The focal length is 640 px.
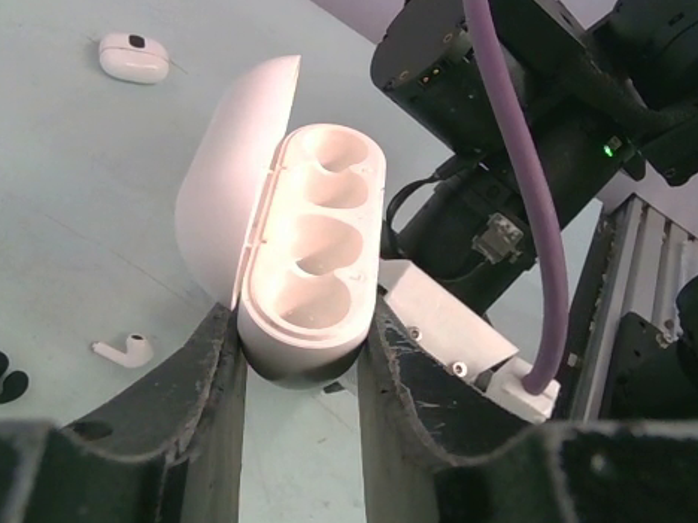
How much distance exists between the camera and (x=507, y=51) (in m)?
0.246

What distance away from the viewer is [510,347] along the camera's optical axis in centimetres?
23.6

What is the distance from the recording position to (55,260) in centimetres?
36.7

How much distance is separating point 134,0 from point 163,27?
4.1 cm

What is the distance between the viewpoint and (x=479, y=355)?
0.228 metres

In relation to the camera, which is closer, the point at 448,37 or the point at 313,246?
the point at 313,246

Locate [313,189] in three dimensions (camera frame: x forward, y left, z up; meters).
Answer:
(0.137, 0.008, 0.016)

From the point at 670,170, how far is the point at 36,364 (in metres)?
0.313

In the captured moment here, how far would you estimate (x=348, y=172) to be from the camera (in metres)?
0.139

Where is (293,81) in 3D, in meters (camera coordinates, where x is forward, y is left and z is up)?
(0.133, 0.012, 0.038)

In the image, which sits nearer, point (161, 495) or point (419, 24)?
point (161, 495)

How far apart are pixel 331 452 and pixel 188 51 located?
371 millimetres

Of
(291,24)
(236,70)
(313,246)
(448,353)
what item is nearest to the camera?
(313,246)

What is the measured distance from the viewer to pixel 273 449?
354mm

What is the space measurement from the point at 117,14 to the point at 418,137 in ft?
0.979

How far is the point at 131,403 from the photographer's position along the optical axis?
8.7 cm

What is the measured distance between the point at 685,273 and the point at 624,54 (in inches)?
18.24

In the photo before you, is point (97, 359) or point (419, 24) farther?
point (97, 359)

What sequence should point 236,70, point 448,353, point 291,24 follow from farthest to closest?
point 291,24
point 236,70
point 448,353

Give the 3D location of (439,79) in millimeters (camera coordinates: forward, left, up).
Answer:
(241, -34, 69)

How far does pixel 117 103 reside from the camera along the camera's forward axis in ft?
1.546

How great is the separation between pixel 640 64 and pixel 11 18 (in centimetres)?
45.7

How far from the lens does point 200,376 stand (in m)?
0.098
